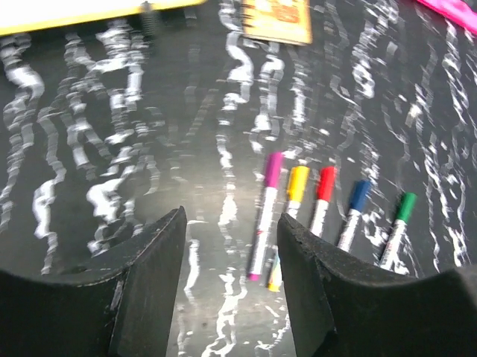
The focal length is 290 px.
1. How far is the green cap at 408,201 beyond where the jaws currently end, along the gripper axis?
13.6 cm
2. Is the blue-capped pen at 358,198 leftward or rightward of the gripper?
right
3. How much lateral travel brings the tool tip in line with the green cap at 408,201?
right 22.2 cm
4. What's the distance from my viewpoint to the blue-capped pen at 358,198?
34.8 cm
